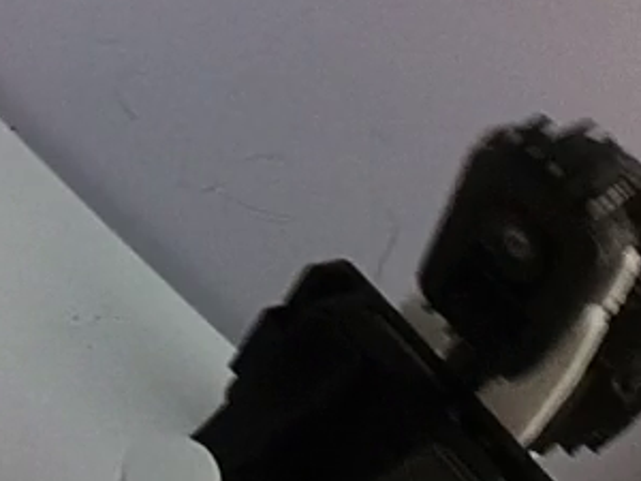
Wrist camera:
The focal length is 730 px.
Pixel x=88, y=161 has a depth from the camera of 82.8 cm.
In the comparison between pixel x=398, y=321 and pixel x=584, y=165, the closer to the camera is pixel x=584, y=165.
From the viewpoint of this photo, pixel x=379, y=445 is 18.0 cm away.
